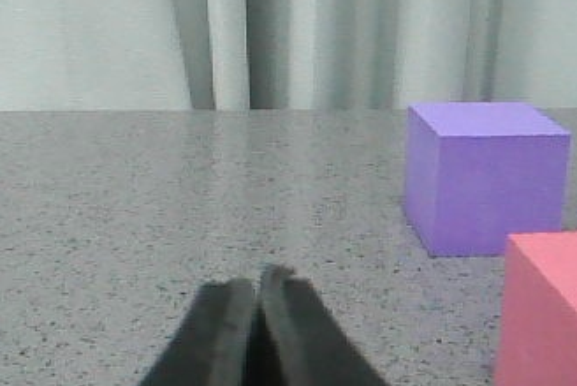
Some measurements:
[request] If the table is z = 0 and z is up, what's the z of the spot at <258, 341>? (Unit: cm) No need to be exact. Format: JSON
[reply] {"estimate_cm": 12}
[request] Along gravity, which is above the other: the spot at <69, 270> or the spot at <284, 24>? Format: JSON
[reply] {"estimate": "spot at <284, 24>"}
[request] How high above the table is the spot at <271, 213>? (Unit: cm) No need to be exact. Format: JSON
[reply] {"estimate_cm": 0}
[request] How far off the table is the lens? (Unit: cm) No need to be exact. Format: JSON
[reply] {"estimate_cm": 17}
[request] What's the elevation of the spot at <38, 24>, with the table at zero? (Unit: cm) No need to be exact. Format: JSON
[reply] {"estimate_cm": 7}
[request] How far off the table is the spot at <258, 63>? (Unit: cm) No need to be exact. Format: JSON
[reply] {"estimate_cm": 3}
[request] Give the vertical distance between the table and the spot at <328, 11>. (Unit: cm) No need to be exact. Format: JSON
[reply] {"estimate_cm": 7}
